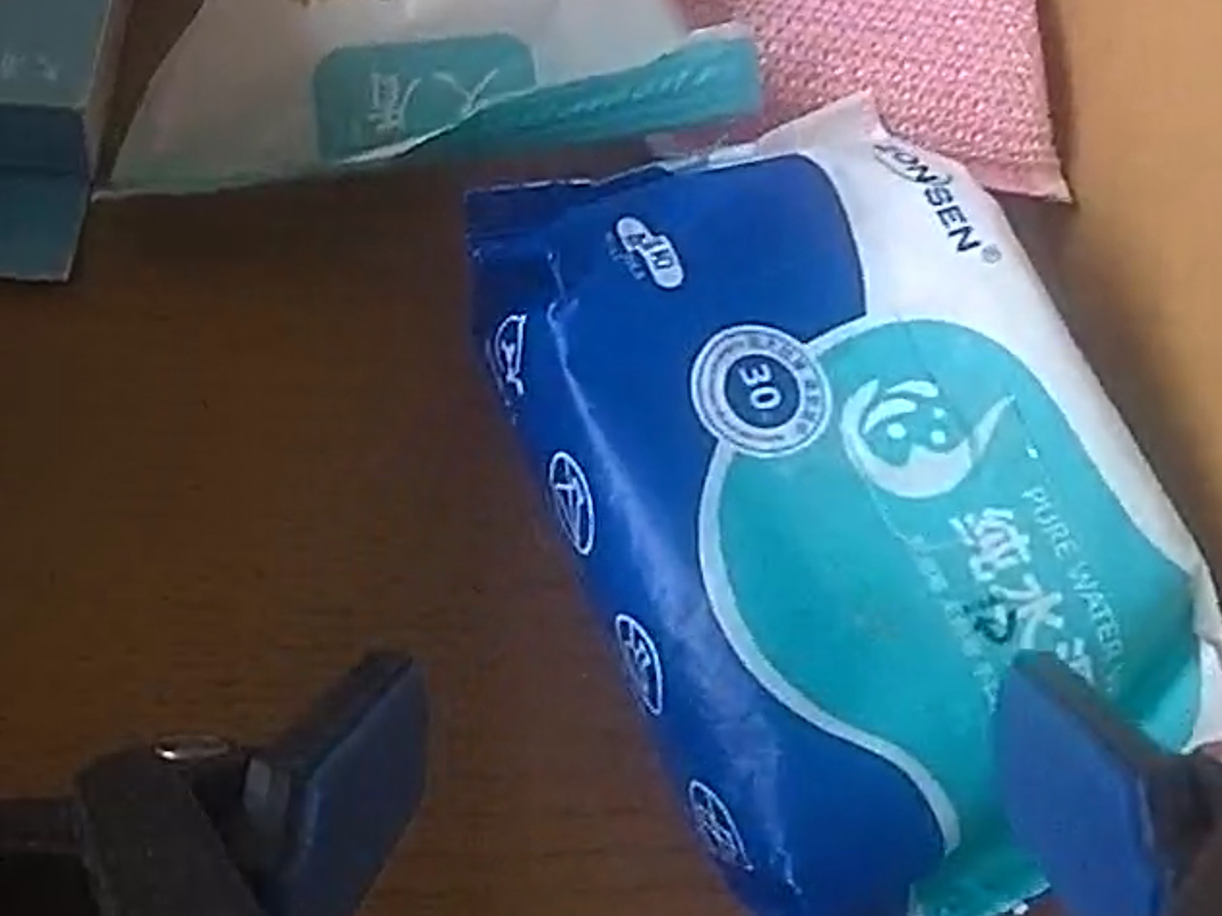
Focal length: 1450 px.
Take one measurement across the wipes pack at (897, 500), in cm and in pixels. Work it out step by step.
True span ≈ 8.4 cm
Edges: (613, 642), (1105, 397)
Span in pixels = sqrt((1105 - 613)^2 + (642 - 397)^2) = 550 px
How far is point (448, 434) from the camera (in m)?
0.242
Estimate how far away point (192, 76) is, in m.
0.237
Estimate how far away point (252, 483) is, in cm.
22.8
